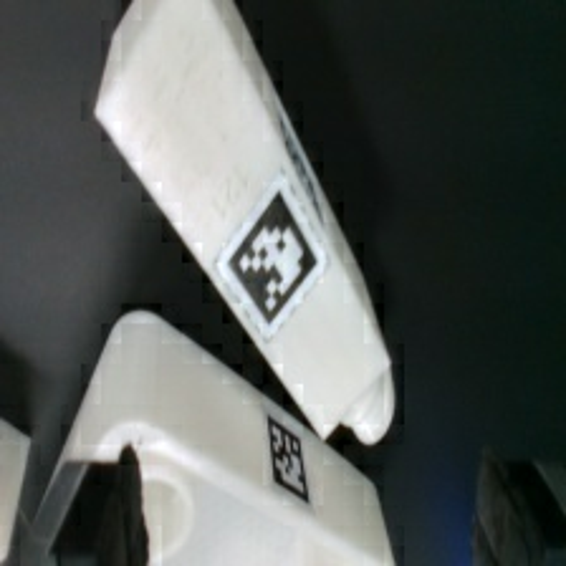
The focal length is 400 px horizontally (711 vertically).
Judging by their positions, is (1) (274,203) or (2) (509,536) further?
(1) (274,203)

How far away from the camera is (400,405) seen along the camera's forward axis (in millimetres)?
207

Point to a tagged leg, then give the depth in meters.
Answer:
(241,216), 0.112 meters

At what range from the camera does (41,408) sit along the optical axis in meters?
0.16

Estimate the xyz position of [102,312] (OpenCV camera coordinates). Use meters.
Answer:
(-0.069, 0.007, 0.150)

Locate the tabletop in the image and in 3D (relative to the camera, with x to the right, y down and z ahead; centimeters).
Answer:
(203, 304), at (-3.3, 0.6, 15.8)

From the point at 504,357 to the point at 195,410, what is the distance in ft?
0.53

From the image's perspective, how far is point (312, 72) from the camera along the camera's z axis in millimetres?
135

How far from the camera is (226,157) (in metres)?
0.10

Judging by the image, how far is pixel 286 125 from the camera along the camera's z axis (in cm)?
12.7

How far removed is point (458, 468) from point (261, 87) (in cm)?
19.4

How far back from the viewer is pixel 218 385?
0.16m

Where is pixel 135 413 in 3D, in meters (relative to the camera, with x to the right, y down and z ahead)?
(-0.050, 0.025, 0.131)

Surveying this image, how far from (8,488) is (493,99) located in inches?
8.12

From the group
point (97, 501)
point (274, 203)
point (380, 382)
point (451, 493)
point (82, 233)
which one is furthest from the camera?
point (451, 493)

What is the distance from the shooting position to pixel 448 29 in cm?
14.0

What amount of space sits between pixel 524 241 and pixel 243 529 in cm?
15.8

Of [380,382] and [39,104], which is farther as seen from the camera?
[380,382]

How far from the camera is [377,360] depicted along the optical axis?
0.473 feet
